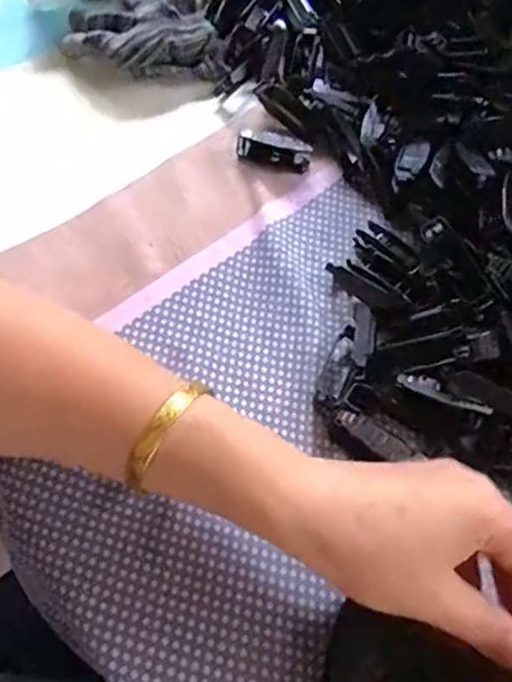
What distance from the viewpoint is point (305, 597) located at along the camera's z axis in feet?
0.957

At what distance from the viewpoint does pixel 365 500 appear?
23.2cm

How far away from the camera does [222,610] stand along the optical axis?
287 millimetres

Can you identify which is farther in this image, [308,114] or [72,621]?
[308,114]

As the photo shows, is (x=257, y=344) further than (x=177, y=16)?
No

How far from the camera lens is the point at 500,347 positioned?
318 millimetres

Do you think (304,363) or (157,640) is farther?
(304,363)

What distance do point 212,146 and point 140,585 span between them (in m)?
0.275

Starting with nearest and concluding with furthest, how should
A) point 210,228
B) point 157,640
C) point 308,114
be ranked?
point 157,640 → point 210,228 → point 308,114

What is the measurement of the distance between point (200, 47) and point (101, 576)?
1.151ft

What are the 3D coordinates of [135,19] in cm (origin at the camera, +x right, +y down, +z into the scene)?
(-8.6, -23.1, 44.5)

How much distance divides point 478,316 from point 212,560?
185 millimetres

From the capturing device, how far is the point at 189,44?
1.436ft

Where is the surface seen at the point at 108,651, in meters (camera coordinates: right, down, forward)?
(-0.065, 0.136, 0.278)

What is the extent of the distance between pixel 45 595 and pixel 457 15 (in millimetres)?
434

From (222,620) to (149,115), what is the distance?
328 millimetres

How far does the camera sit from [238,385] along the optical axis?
342 millimetres

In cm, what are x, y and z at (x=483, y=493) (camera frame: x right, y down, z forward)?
(8.9, 5.9, 24.4)

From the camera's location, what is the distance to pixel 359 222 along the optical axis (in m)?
0.394

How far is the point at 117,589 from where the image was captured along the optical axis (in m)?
0.290

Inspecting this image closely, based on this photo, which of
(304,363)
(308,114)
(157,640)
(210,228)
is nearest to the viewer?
(157,640)

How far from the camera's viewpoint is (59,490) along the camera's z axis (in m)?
0.306

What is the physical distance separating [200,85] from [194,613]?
34.3 centimetres
